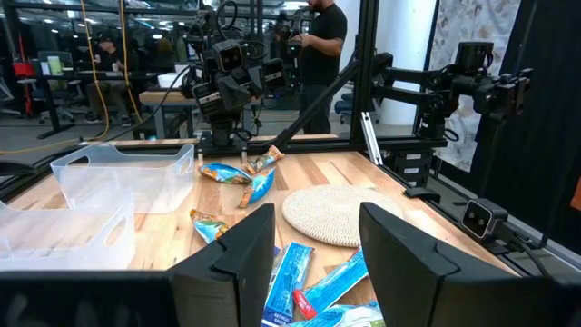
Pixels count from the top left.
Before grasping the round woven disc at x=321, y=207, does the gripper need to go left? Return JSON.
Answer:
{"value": false}
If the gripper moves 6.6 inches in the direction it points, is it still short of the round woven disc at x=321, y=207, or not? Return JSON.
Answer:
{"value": true}
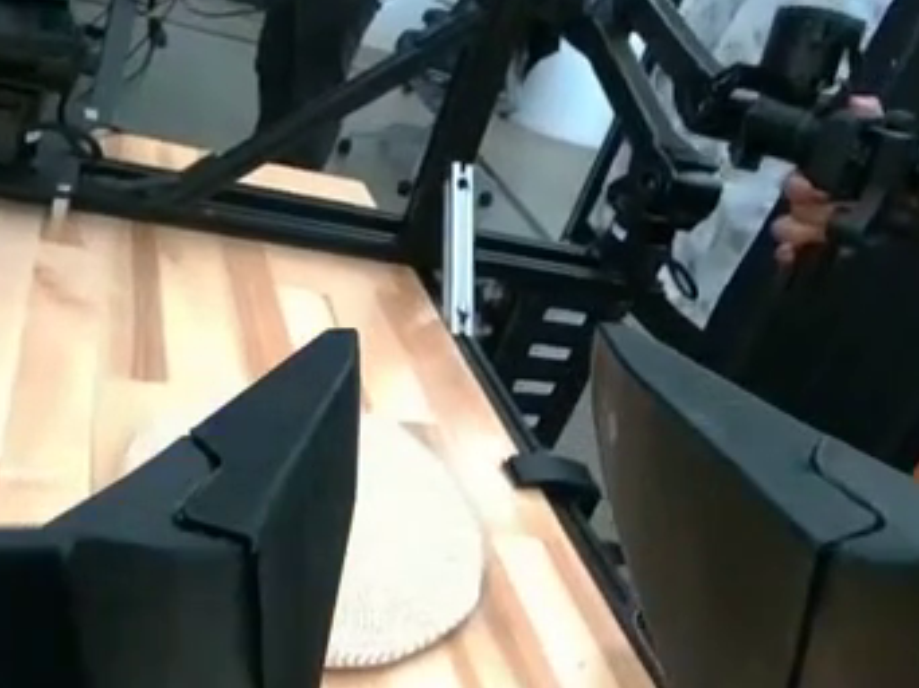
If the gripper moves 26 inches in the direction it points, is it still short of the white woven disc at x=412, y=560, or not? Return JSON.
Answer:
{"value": false}
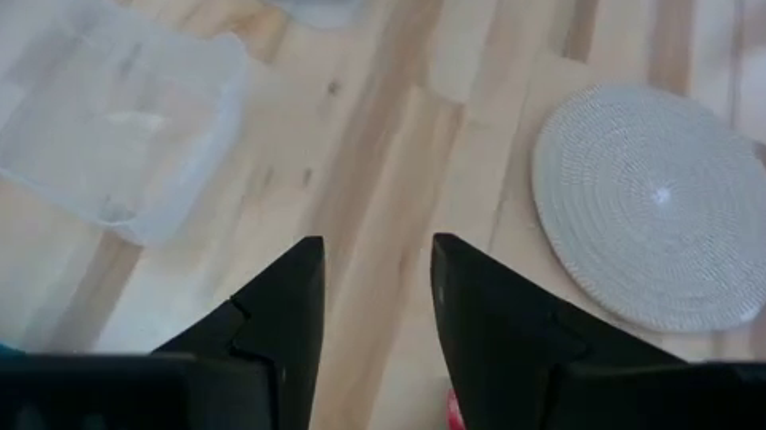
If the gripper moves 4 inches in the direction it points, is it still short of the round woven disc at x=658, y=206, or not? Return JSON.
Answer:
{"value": true}
